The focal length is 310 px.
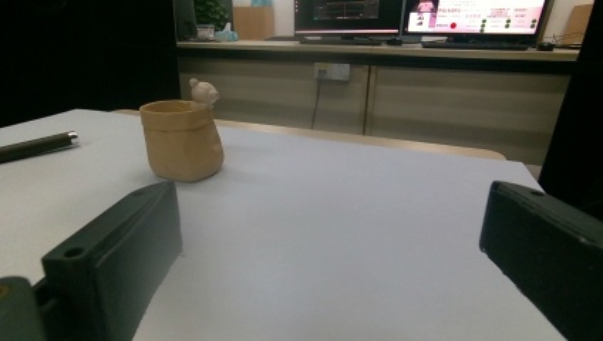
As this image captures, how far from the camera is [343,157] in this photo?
407 millimetres

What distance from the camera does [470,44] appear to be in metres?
1.400

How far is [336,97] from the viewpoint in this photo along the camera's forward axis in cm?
152.2

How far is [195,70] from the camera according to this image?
1688 mm

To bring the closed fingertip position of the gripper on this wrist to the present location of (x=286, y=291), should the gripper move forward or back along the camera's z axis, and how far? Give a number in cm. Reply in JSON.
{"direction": "forward", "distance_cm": 9.0}

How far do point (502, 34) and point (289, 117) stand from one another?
1092mm

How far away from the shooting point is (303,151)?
0.424m

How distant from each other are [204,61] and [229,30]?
26.36 inches

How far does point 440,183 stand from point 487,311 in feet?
0.562

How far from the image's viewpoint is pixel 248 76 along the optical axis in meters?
1.610

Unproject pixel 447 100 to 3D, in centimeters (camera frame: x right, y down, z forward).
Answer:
(65.8, -31.5, 138.6)

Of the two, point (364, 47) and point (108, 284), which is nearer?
point (108, 284)

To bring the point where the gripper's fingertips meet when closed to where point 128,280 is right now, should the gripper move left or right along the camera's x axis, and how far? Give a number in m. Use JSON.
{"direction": "left", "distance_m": 0.045}

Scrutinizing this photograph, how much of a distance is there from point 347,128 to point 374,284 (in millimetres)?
1409

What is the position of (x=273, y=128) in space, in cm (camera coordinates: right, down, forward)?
(-5.2, -7.9, 58.8)

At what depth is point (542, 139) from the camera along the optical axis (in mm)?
1327

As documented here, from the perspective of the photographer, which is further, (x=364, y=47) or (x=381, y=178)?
(x=364, y=47)

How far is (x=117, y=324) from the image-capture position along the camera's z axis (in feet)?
0.198

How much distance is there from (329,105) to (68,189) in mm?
1330

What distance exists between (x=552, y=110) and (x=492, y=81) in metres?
0.263

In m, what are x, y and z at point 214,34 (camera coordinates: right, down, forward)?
(-0.591, -0.920, 2.092)

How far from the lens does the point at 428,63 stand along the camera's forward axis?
1318 millimetres

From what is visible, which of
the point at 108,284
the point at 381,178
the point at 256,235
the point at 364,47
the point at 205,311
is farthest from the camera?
the point at 364,47

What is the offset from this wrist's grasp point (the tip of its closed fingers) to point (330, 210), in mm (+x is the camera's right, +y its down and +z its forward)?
(19, 32, 177)

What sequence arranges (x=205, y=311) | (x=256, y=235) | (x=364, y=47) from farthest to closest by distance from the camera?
(x=364, y=47) > (x=256, y=235) > (x=205, y=311)

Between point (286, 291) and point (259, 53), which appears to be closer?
point (286, 291)

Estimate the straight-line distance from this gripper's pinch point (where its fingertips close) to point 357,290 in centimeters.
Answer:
11.9
